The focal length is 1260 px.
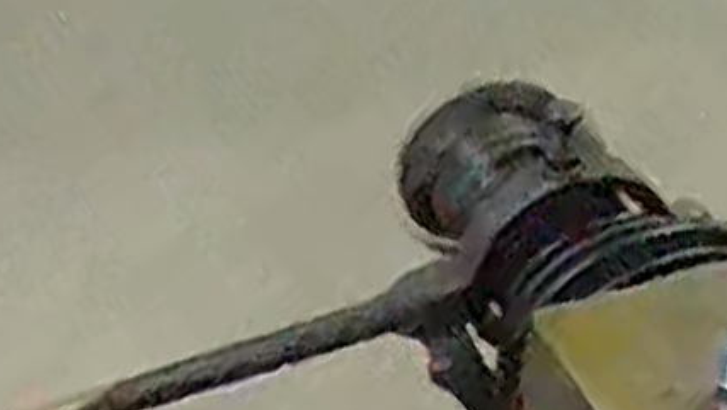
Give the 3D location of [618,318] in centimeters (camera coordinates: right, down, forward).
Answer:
(10.8, 4.8, 53.1)

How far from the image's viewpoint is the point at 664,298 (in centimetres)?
53.0

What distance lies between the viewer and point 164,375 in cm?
60.1

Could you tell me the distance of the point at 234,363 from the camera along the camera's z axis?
0.615 meters

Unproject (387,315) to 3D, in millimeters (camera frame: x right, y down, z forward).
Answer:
(12, 56, 635)

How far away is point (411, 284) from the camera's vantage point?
63.5cm

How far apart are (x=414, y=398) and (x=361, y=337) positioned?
0.061 metres

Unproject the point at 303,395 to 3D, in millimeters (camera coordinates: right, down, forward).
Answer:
(-31, 99, 649)

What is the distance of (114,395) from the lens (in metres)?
0.597

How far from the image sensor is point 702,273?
0.530 metres

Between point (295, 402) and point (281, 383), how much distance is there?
19 mm

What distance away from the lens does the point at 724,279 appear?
0.527 m

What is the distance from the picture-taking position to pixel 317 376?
643mm

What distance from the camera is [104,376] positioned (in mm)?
584
